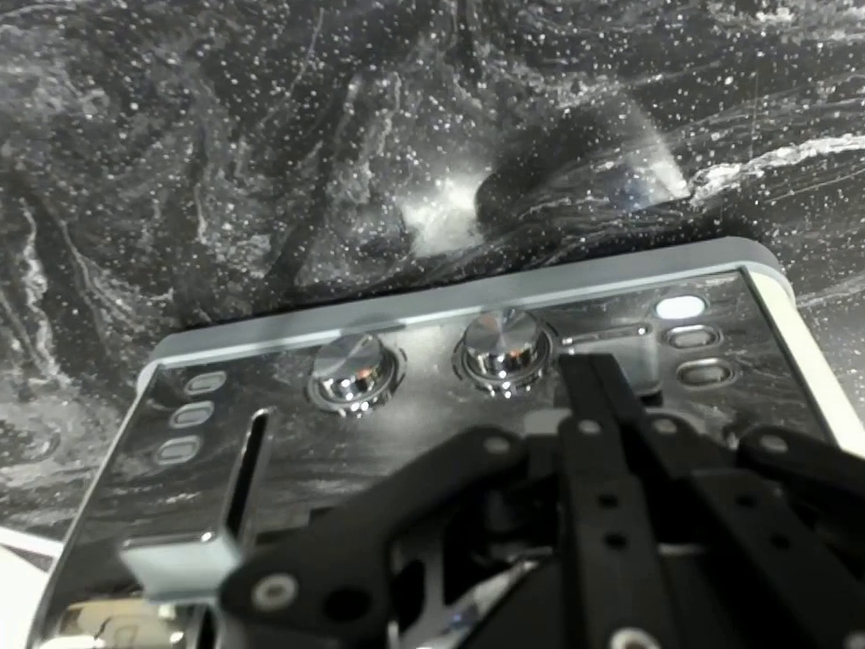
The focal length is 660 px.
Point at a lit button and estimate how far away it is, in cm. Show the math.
Position in the image: (681, 307)
Endpoints: (656, 311), (705, 304)
Apparent span = √((705 − 656)² + (311 − 304)²) = 49 px
True span ≈ 1.8 cm
Depth = focal length × true span / apparent span = 660 × 1.8 / 49 = 24.2 cm
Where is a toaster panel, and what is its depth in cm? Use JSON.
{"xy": [423, 397], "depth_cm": 23.7}
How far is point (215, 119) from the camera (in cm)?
24.1
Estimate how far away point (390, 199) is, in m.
0.26
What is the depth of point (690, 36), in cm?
22.2
